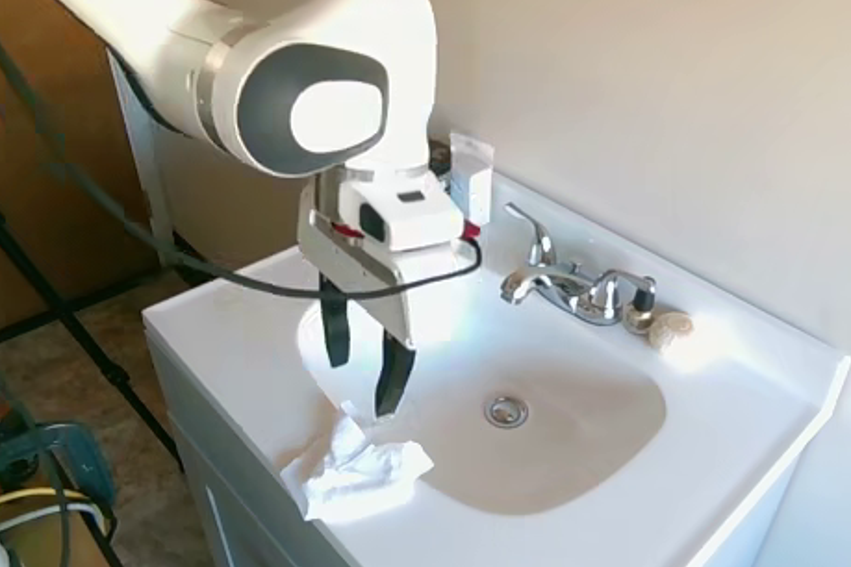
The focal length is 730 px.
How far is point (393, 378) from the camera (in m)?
0.605
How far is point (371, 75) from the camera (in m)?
0.473
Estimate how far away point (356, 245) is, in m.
0.590
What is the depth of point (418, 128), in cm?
54.3
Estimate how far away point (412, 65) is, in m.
0.513
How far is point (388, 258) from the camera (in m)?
0.530
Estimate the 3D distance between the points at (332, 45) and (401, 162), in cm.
10.7
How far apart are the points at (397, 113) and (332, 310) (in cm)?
21.8
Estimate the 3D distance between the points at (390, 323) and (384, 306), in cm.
1.4
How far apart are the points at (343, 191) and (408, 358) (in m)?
0.152
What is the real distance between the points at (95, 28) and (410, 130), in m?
0.212
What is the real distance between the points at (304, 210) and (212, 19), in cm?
20.3
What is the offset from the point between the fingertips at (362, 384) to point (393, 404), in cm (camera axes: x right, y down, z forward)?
3.3, 1.1, -3.5
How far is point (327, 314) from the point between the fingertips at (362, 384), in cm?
7.2
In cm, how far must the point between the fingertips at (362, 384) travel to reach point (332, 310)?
7.2
